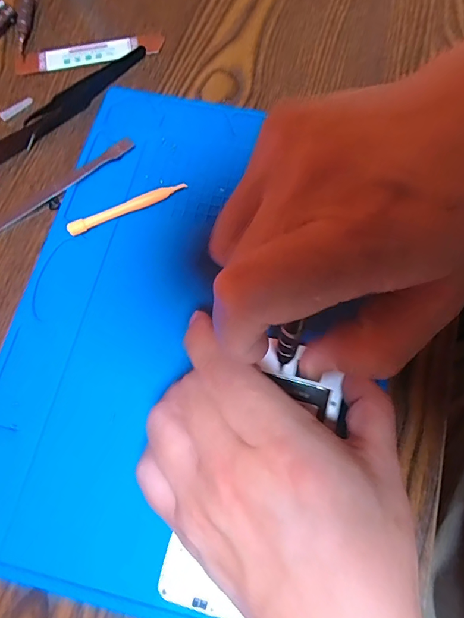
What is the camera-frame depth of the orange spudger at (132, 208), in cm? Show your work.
Opposite edges: (67, 231), (186, 184)
Physical span across the line of sight: about 8.6 cm
Span in pixels = sqrt((186 - 67)^2 + (231 - 184)^2) = 128 px
Focal length: about 400 px
Distance from the camera = focal length * physical span / span in pixels = 400 * 8.6 / 128 = 26.9 cm
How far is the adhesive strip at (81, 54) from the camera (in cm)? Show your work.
Opposite edges: (14, 66), (164, 42)
Physical span across the line of sight: about 12.1 cm
Span in pixels = sqrt((164 - 14)^2 + (66 - 42)^2) = 152 px
Distance from the camera = focal length * physical span / span in pixels = 400 * 12.1 / 152 = 31.8 cm
